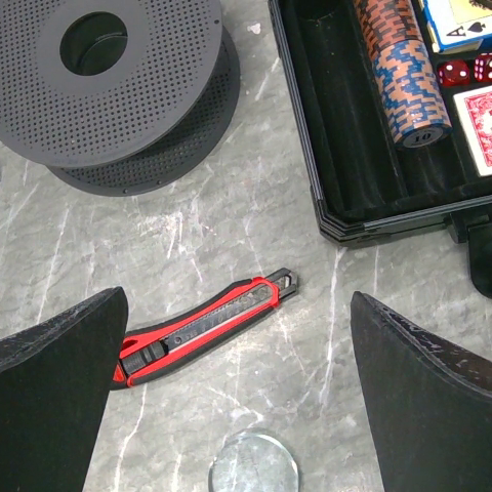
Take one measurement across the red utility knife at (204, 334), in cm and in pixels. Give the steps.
Actual span ≈ 3.2 cm
Endpoints: (193, 309), (211, 349)
Span in the image = √((211 − 193)² + (349 − 309)²) = 44 px
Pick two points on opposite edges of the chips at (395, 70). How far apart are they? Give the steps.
Actual span ≈ 3.9 cm
Endpoints: (374, 78), (429, 60)
Span in the image = √((429 − 374)² + (78 − 60)²) = 58 px
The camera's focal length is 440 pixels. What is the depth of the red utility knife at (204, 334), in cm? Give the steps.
Depth = focal length × actual span ÷ span in the image = 440 × 3.2 ÷ 44 = 32.0 cm
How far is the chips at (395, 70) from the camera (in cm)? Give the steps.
Depth = focal length × actual span ÷ span in the image = 440 × 3.9 ÷ 58 = 29.6 cm
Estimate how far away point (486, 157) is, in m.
0.304
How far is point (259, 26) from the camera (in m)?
0.384
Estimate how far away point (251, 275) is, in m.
0.341
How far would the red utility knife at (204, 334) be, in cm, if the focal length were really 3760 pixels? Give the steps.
Depth = focal length × actual span ÷ span in the image = 3760 × 3.2 ÷ 44 = 273.5 cm
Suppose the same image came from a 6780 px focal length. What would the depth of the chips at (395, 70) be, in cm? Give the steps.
Depth = focal length × actual span ÷ span in the image = 6780 × 3.9 ÷ 58 = 455.9 cm
